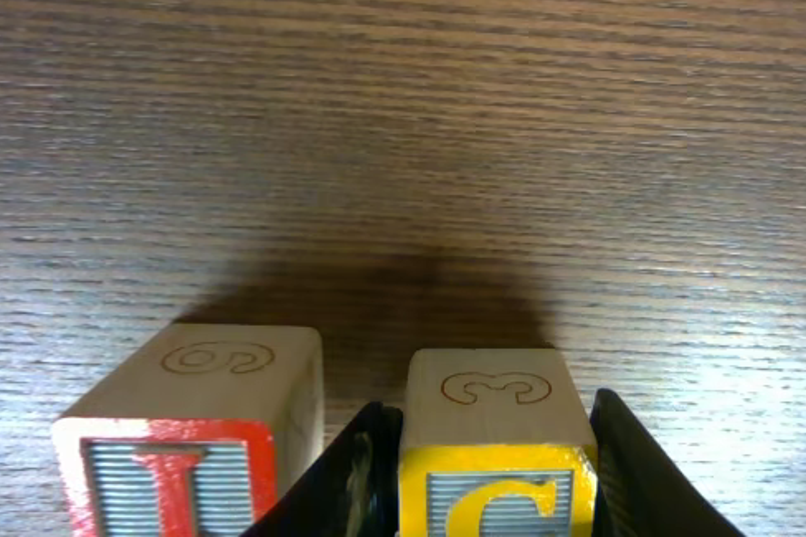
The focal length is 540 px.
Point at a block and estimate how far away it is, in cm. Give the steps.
Location: (499, 443)
Edge pixels: (402, 442), (595, 442)
Span in the image = 595 - 402 = 193 px
Physical span ≈ 2.7 cm
Distance from the camera = focal length × physical span / span in the image = 540 × 2.7 / 193 = 7.6 cm
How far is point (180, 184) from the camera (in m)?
0.095
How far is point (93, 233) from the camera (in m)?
0.097
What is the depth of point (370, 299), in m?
0.103
